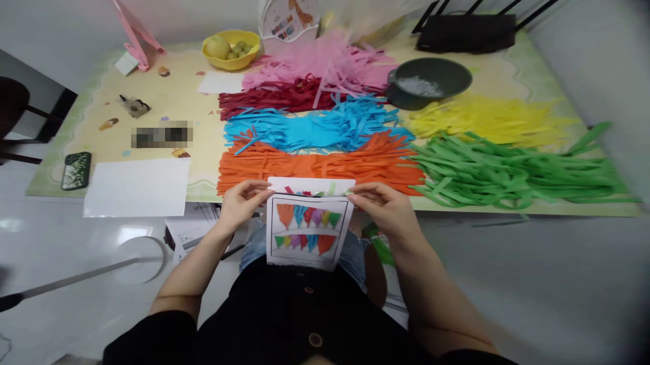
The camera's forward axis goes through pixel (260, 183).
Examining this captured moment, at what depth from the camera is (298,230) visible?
311 millimetres

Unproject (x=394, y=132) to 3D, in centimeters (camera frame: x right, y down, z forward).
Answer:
(32.2, -16.4, 38.9)

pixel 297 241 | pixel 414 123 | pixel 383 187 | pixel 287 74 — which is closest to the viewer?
pixel 383 187

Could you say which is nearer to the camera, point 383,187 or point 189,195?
point 383,187

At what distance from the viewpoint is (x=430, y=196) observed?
348mm

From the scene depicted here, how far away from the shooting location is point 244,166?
0.406m

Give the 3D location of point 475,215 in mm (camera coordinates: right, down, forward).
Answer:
(924, 184, 694)

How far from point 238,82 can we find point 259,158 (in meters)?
0.377

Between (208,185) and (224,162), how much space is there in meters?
0.091

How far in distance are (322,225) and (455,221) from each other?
0.869m

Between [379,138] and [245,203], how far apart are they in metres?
0.364

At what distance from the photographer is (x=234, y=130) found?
455mm

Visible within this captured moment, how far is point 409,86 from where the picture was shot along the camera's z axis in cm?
41.9

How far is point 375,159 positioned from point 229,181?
0.340 m

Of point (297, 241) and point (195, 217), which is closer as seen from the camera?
point (297, 241)

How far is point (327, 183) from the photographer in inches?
11.04

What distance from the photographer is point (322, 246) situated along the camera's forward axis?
0.325 meters

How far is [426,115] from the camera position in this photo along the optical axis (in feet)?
1.243

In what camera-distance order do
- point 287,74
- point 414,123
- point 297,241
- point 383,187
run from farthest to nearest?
point 287,74 → point 414,123 → point 297,241 → point 383,187

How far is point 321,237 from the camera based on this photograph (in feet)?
1.031

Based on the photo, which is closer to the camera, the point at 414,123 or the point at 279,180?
the point at 279,180

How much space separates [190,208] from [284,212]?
0.555 metres

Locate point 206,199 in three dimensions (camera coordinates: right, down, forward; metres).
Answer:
(-0.138, 0.053, 0.408)
